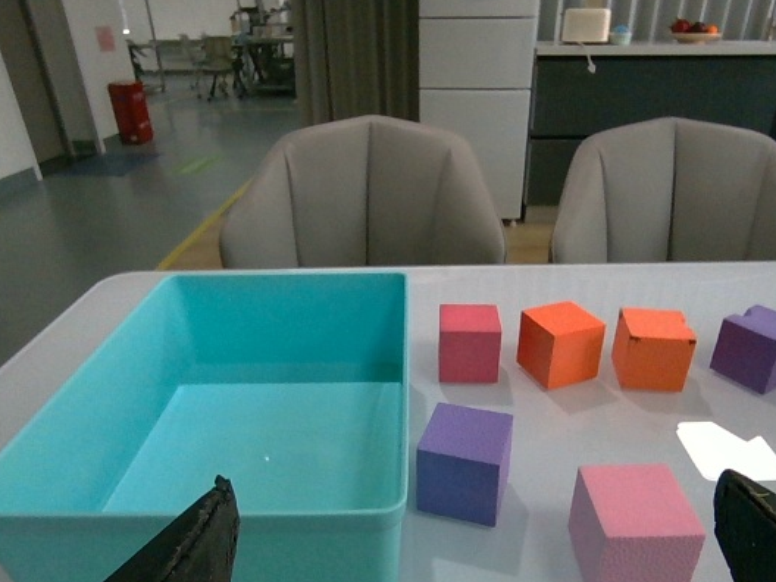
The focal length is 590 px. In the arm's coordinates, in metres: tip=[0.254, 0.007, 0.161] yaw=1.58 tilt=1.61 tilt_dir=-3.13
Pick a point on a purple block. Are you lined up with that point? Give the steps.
Purple block: at (463, 448)
Where the gripper would land if it went straight down: below the image
Error right in the image: about 0.037 m
Error up in the image: about 0.246 m
Image right, in the arm's axes = (cos(yaw), sin(yaw)) = (cos(1.58), sin(1.58)) = (-0.009, 1.000)
Image up, in the arm's axes = (-sin(yaw), cos(yaw)) = (-1.000, -0.009)
Move = error right * image right + error up * image up = 0.037 * (-0.009, 1.000) + 0.246 * (-1.000, -0.009) = (-0.246, 0.035) m
Goal = tip + move = (0.254, 0.007) + (-0.246, 0.035) = (0.008, 0.042) m
Length of the move = sqrt((-0.246)^2 + 0.035^2) = 0.248 m
Lined up (within 0.02 m)? 0.248 >= 0.02, so no
